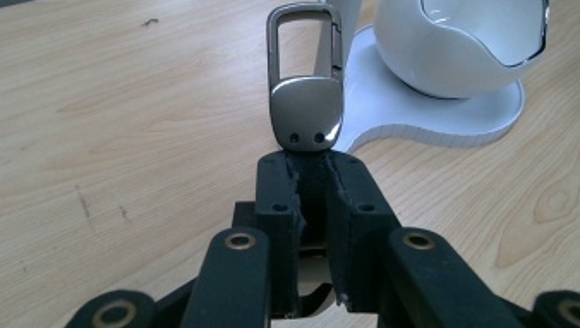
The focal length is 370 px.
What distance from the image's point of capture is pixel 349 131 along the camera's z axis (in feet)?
0.963

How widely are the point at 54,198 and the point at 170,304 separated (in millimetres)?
223

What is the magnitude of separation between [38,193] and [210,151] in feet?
0.394

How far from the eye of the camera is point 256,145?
292mm

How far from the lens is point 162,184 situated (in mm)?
259

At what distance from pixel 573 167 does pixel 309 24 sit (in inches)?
10.94

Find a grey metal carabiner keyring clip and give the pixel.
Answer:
[306,83]

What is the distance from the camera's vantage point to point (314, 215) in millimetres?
104

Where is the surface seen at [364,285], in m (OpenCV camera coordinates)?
(0.016, 0.027, 0.082)

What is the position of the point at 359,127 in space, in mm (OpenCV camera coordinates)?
(54, -28, 297)

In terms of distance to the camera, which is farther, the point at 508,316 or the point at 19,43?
the point at 19,43

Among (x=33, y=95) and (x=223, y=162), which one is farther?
(x=33, y=95)

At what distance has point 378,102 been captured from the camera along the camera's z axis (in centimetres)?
31.9

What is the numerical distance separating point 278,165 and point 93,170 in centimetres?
20.6

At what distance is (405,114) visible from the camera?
12.35 inches

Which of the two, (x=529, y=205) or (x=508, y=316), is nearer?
(x=508, y=316)

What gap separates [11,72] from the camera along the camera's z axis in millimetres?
312

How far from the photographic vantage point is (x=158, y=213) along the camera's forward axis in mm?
245
